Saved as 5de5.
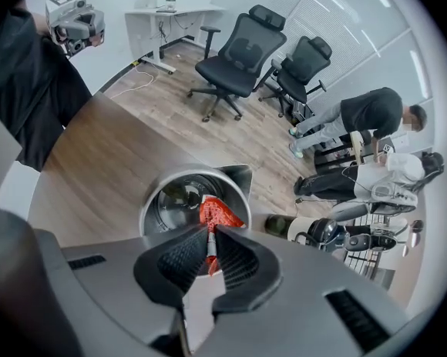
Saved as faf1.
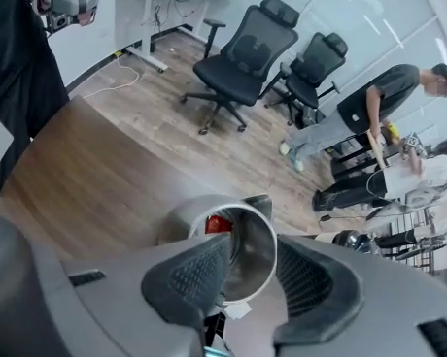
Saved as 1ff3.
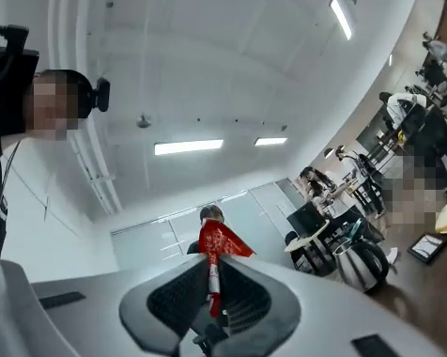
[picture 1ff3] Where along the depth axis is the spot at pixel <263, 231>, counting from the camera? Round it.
303 cm
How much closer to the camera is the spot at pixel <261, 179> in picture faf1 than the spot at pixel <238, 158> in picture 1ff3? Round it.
312 cm
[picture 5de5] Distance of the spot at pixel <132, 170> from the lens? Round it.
25 cm
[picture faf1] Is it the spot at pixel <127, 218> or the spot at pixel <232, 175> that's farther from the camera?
the spot at pixel <232, 175>
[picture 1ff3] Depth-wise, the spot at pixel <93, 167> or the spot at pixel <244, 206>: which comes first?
the spot at pixel <93, 167>
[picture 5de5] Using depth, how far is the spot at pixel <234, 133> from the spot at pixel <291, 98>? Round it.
140 cm
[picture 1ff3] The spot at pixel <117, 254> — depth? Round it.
178 cm
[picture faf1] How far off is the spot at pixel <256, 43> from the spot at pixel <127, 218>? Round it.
152 cm
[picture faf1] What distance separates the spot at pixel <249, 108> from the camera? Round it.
159 cm
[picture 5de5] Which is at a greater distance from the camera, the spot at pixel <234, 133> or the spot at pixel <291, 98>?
the spot at pixel <291, 98>
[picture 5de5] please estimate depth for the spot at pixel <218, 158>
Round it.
117 cm
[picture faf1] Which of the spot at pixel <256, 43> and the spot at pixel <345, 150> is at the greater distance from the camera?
the spot at pixel <345, 150>
